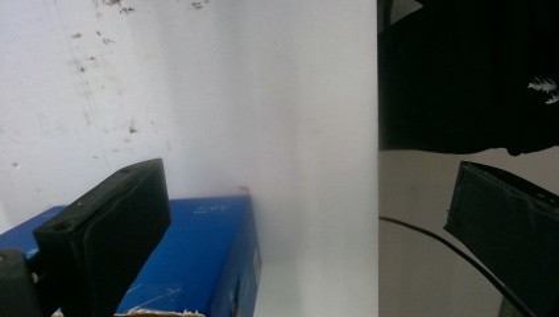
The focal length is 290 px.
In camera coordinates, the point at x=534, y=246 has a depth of 6.5cm.
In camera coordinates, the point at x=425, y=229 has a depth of 109.6cm.
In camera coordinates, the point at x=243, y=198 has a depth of 31.6cm.
